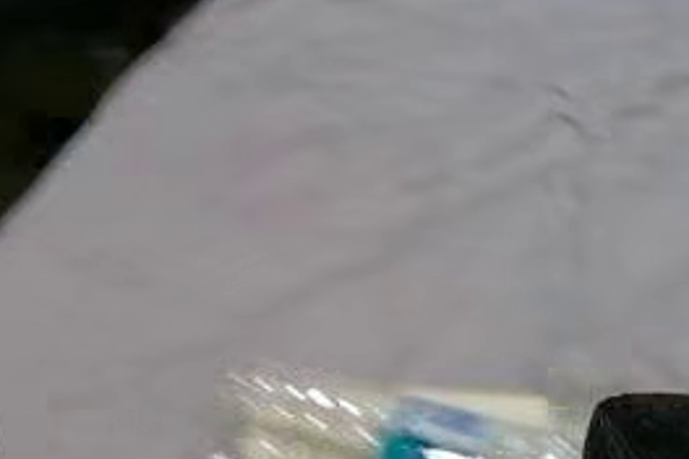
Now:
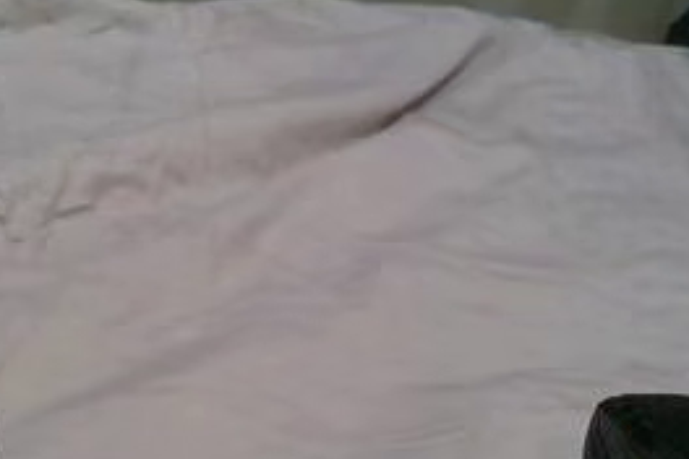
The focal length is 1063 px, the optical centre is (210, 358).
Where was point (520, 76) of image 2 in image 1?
out of view
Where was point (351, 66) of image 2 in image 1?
out of view
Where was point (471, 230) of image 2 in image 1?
out of view
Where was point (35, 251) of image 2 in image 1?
[617, 147]
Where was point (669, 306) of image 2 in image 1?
out of view
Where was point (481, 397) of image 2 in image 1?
out of view
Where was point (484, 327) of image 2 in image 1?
out of view
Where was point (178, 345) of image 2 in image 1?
out of view
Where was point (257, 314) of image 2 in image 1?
out of view
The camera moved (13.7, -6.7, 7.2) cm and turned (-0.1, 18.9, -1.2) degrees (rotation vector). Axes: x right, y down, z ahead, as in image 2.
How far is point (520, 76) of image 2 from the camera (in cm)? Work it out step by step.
Same point in image 1: out of view, so can't triangulate
Depth ≈ 91.6 cm
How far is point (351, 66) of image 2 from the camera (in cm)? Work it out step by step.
Same point in image 1: out of view, so can't triangulate
Depth ≈ 88.8 cm
